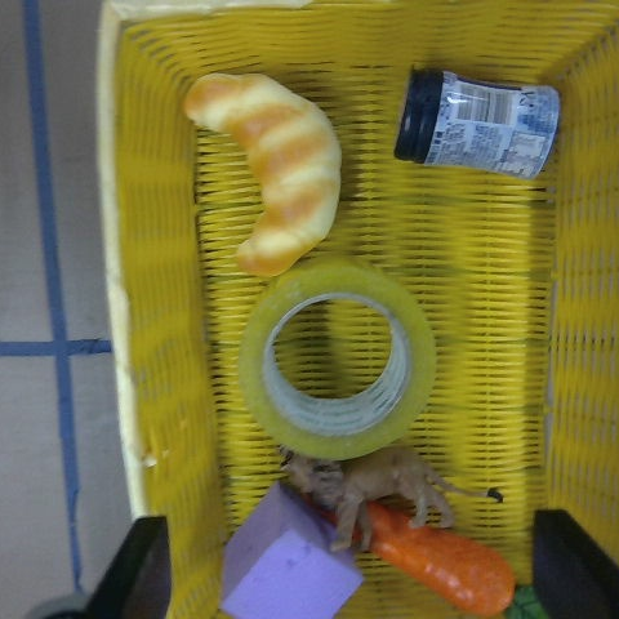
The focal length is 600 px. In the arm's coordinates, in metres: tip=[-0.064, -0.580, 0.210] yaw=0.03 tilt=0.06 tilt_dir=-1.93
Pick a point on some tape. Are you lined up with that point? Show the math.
Tape: at (335, 428)
Going straight down, the gripper lands at: (332, 346)
Gap right in the picture ≈ 0.000 m
Gap up in the picture ≈ -0.039 m
Picture right, in the arm's axes = (cos(yaw), sin(yaw)) = (cos(0.03), sin(0.03)) = (1.000, 0.030)
Picture up, in the arm's axes = (-sin(yaw), cos(yaw)) = (-0.030, 1.000)
Move = gap right · picture right + gap up · picture up = 0.000 · (1.000, 0.030) + (-0.039) · (-0.030, 1.000) = (0.001, -0.039) m
Goal = tip + move = (-0.064, -0.580) + (0.001, -0.039) = (-0.063, -0.619) m
Length of the move = √(0.001² + (-0.039)²) = 0.039 m
Lined up (within 0.02 m)? 0.039 ≥ 0.02, so no
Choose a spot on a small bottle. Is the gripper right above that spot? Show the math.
Small bottle: at (459, 121)
Going straight down, the gripper lands at: (332, 346)
Gap right in the picture ≈ 0.064 m
Gap up in the picture ≈ 0.126 m
Picture right, in the arm's axes = (cos(yaw), sin(yaw)) = (cos(0.03), sin(0.03)) = (1.000, 0.030)
Picture up, in the arm's axes = (-sin(yaw), cos(yaw)) = (-0.030, 1.000)
Move = gap right · picture right + gap up · picture up = 0.064 · (1.000, 0.030) + 0.126 · (-0.030, 1.000) = (0.060, 0.128) m
Goal = tip + move = (-0.064, -0.580) + (0.060, 0.128) = (-0.004, -0.452) m
Length of the move = √(0.060² + 0.128²) = 0.141 m
Lined up (within 0.02 m)? 0.141 ≥ 0.02, so no
